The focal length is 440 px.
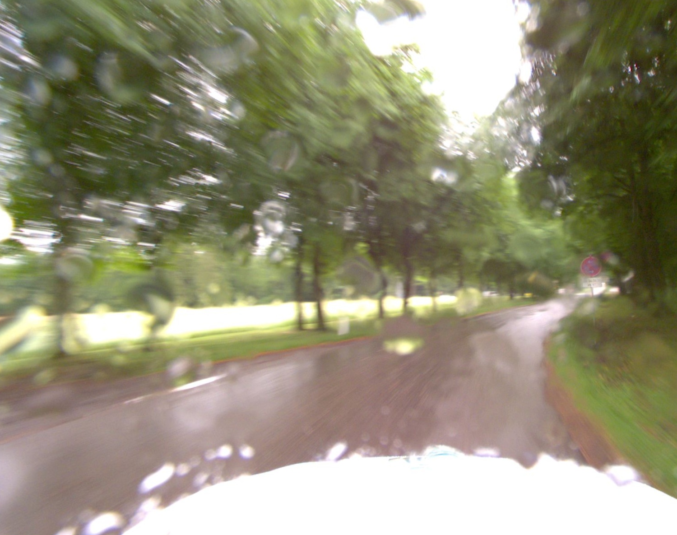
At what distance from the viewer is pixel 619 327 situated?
15.7 meters

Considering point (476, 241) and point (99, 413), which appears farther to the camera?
point (476, 241)

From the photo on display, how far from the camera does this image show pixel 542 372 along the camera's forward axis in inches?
299

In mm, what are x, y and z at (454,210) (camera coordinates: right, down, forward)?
(6679, -3208, 24311)

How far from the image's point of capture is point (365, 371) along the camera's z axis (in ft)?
26.4

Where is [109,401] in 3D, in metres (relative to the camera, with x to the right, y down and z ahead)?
(-3.22, 1.94, 6.96)

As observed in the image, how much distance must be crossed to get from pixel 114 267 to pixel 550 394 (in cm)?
2104

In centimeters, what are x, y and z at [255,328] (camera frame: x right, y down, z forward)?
(-522, 405, 3039)

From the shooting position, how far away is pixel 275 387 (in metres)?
7.14

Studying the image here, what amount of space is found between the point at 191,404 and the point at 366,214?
29.1 metres

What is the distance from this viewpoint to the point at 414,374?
771cm

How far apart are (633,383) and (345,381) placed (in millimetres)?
5478

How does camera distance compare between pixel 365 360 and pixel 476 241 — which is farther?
pixel 476 241

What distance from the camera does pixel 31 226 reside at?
16915 mm

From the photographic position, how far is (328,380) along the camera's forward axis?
7.42m

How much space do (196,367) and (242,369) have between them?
1490 mm

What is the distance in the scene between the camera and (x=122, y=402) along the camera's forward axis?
6875 millimetres

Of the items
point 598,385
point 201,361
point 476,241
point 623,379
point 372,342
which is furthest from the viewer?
point 476,241

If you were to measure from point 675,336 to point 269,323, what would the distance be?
1009 inches

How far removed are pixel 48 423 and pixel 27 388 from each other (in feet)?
11.4

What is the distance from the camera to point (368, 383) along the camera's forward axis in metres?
7.21

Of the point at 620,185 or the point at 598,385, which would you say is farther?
the point at 620,185

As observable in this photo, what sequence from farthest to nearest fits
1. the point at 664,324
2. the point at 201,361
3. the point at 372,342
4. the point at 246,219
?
the point at 246,219
the point at 664,324
the point at 372,342
the point at 201,361
